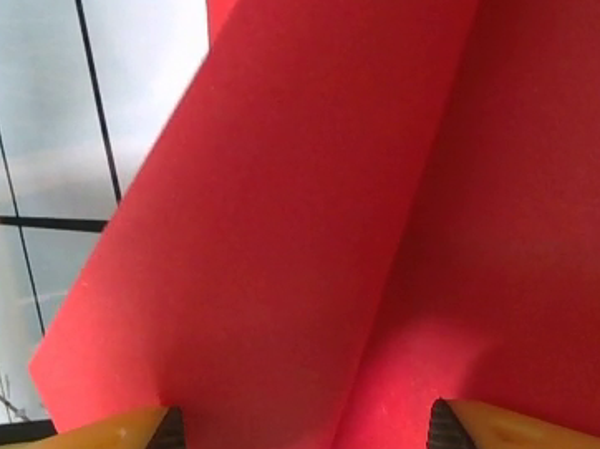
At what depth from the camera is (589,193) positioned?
0.071 metres

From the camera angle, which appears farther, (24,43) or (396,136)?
(24,43)

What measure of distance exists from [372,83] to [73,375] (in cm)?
6.3

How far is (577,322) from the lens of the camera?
0.075 metres

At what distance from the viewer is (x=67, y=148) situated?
0.647 feet

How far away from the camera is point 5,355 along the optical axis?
1.058ft

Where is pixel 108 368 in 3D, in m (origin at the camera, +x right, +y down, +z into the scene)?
(-0.028, 0.021, 0.096)

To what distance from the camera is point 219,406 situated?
92mm

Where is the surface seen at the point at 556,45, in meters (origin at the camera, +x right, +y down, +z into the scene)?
(0.027, -0.019, 0.069)

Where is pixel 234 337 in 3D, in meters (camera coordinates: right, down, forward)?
(-0.009, 0.015, 0.088)

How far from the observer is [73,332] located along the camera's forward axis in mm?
97

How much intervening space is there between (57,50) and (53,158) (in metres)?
0.038

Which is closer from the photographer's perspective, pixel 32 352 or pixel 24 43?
pixel 24 43

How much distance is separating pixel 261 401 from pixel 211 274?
0.020 m

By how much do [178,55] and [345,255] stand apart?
0.237 ft

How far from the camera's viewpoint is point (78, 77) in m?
0.178

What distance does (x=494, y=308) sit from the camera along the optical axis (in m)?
0.083

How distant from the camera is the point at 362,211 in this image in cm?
8.2

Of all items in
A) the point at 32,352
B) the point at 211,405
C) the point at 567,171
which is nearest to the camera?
the point at 567,171

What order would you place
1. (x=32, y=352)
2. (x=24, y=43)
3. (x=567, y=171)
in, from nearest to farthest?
(x=567, y=171)
(x=24, y=43)
(x=32, y=352)

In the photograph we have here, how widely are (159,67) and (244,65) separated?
0.232 feet

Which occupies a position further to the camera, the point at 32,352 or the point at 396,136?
the point at 32,352
